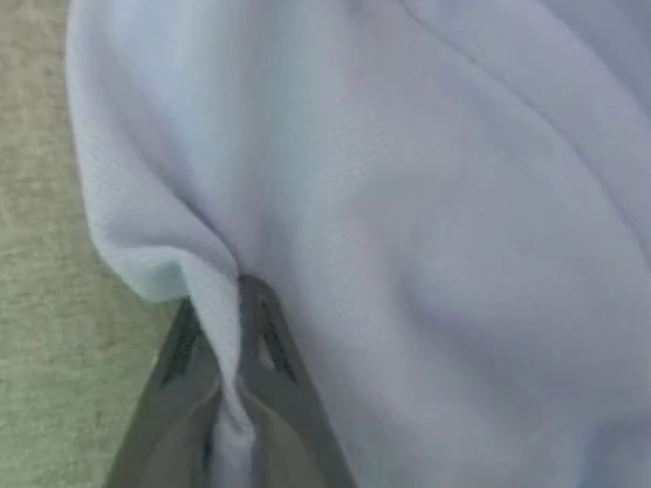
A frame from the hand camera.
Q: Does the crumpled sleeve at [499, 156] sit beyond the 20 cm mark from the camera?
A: No
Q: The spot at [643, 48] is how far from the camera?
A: 10.8 cm
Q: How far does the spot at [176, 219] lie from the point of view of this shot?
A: 8.5 cm
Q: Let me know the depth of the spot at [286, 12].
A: 8.5 cm
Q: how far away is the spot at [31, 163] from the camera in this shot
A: 8.5 cm
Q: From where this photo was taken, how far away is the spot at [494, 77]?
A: 10.0 cm
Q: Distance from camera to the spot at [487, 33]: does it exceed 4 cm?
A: Yes
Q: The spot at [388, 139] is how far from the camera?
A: 9.2 cm
